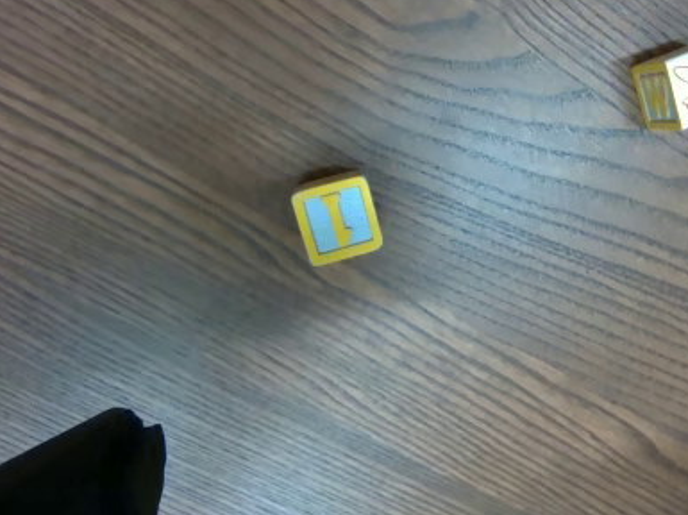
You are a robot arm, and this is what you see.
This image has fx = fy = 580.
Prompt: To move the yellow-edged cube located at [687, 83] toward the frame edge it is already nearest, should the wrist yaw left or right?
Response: left

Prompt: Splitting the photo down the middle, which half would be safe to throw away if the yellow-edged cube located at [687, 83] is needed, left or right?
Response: left

